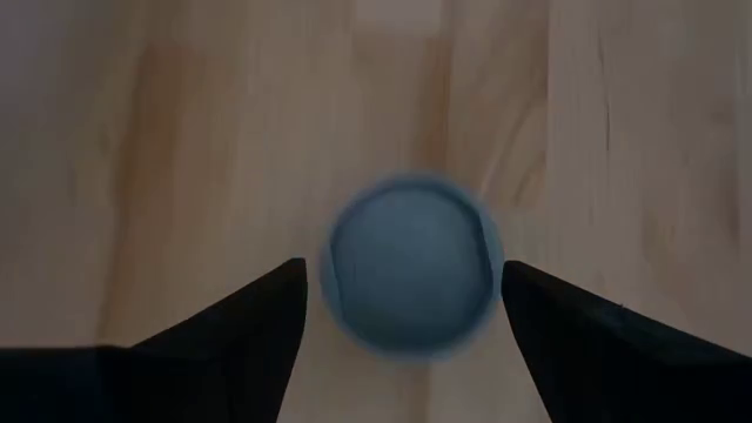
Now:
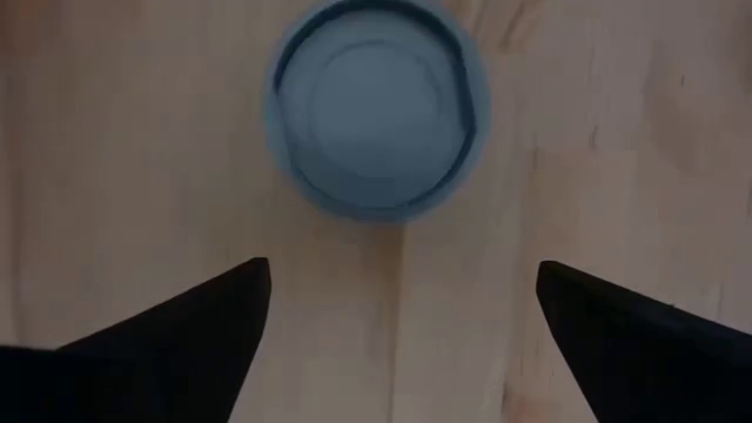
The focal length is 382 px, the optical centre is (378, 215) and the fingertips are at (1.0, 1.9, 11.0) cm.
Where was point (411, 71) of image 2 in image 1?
[438, 230]
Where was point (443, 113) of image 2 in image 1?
[464, 264]
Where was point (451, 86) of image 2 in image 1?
[471, 242]
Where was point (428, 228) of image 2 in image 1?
[451, 371]
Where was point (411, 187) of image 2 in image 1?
[438, 331]
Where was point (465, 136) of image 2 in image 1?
[485, 283]
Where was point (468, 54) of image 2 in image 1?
[484, 217]
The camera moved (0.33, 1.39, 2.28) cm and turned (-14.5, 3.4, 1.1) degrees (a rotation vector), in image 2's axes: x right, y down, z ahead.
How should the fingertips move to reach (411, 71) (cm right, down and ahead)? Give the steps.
Match in image 1: (438, 230)
Lens distortion: small
Corrected for the turn = (438, 230) rotated by (14.5, -3.4, -1.1) degrees = (415, 131)
Disparity in y = 131 − 71 = 60 px
Pixels from centre = 131 − 215 = -84 px
Depth = (focal length × move down − pixels from centre × move ahead) / disparity = (382 × 1.39 − (-84) × 2.28) / 60 = (530.98 − (-191.52)) / 60 = 722.5 / 60 = 12.0 cm
Right of the camera = (x − centre x) × depth / focal length = (411 − 378) × 12.0 / 382 = 1.0 cm
Down from the camera = (y − centre y) × depth / focal length = (71 − 215) × 12.0 / 382 = -4.5 cm
From the fingertips = (right, down, depth) − fingertips = (1.0, -4.5, 12.0) − (1.0, 1.9, 11.0) = (0.0, -6.4, 1.0) cm
Between the fingers? no
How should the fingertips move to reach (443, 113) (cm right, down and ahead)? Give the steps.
Match in image 1: (464, 264)
Lens distortion: small
Corrected for the turn = (464, 264) rotated by (14.5, -3.4, -1.1) degrees = (440, 165)
Disparity in y = 165 − 113 = 52 px
Pixels from centre = 165 − 215 = -50 px
Depth = (focal length × move down − pixels from centre × move ahead) / disparity = (382 × 1.39 − (-50) × 2.28) / 52 = (530.98 − (-114)) / 52 = 644.98 / 52 = 12.4 cm
Right of the camera = (x − centre x) × depth / focal length = (443 − 378) × 12.4 / 382 = 2.1 cm
Down from the camera = (y − centre y) × depth / focal length = (113 − 215) × 12.4 / 382 = -3.3 cm
From the fingertips = (right, down, depth) − fingertips = (2.1, -3.3, 12.4) − (1.0, 1.9, 11.0) = (1.1, -5.2, 1.4) cm
Between the fingers? no
